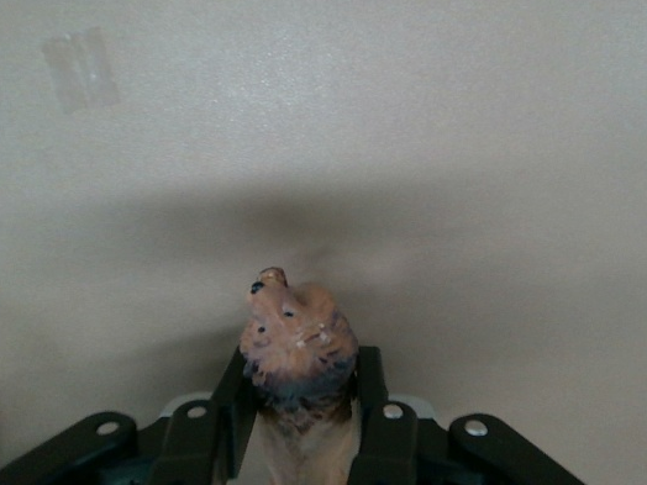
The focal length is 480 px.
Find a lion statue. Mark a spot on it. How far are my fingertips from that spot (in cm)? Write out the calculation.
Where the fingertips would meet: pixel (305, 375), depth ≈ 16.4 cm
Lion statue: pixel (295, 356), depth ≈ 13.1 cm
Ahead = object depth - fingertip depth = 13.1 - 16.4 = -3.3 cm
Right of the fingertips ≈ -0.1 cm
Down from the fingertips ≈ -1.8 cm
Straight-line distance = sqrt(ahead^2 + right^2 + down^2) = sqrt((-3.3)^2 + (-0.1)^2 + (-1.8)^2) = 3.8 cm
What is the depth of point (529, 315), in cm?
21.0
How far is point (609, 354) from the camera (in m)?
0.22
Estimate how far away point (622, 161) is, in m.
0.21
